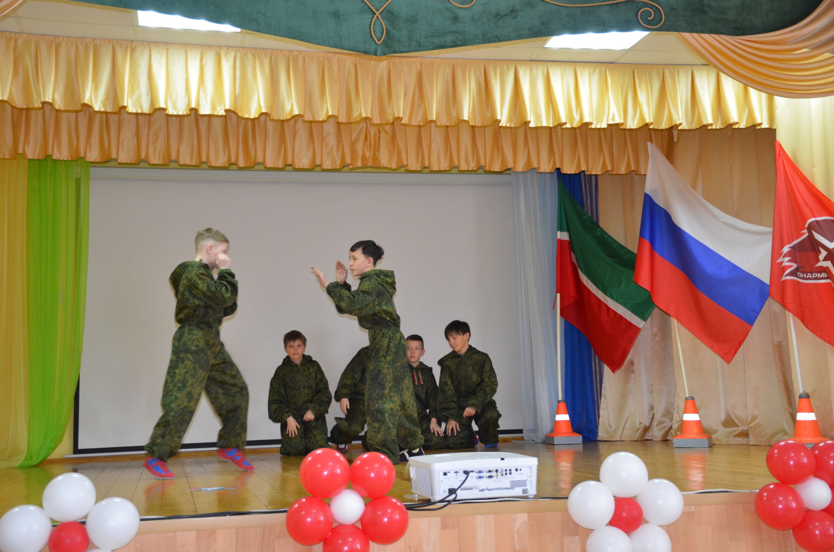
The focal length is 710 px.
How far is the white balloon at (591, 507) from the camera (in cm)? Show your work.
Edges: (591, 480), (591, 529)
Real size ~ 17.6 cm
Apparent size = 529 - 480 = 49 px
Depth = focal length * real size / apparent size = 710 * 17.6 / 49 = 255.0 cm
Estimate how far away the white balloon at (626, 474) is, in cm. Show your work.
Edges: (599, 474), (647, 474)
Real size ~ 18.1 cm
Apparent size = 647 - 599 = 48 px
Depth = focal length * real size / apparent size = 710 * 18.1 / 48 = 267.7 cm
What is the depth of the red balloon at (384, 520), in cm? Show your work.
Edges: (384, 495), (384, 544)
Real size ~ 17.1 cm
Apparent size = 544 - 495 = 49 px
Depth = focal length * real size / apparent size = 710 * 17.1 / 49 = 247.8 cm
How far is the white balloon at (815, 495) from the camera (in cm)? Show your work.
Edges: (807, 479), (823, 508)
Real size ~ 13.3 cm
Apparent size = sqrt((823 - 807)**2 + (508 - 479)**2) = 33 px
Depth = focal length * real size / apparent size = 710 * 13.3 / 33 = 286.2 cm
